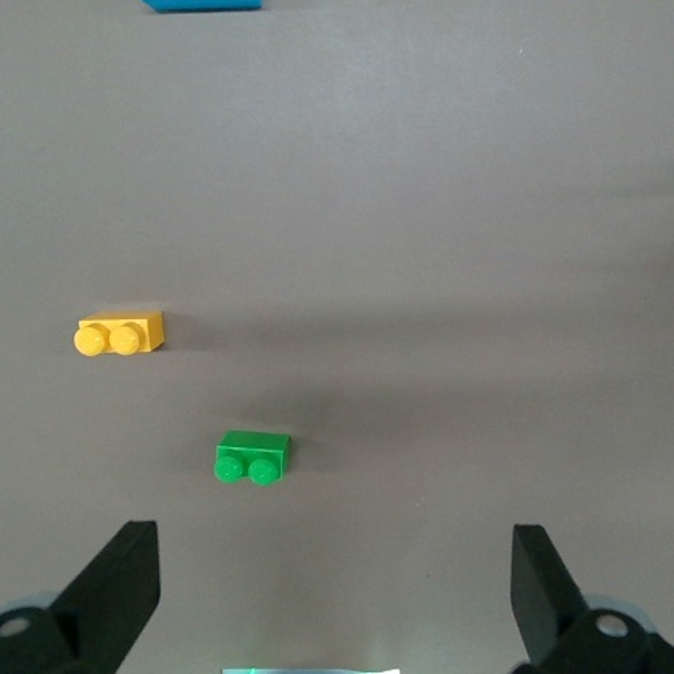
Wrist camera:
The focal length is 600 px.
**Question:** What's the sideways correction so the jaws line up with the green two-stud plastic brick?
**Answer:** 0.102 metres to the left

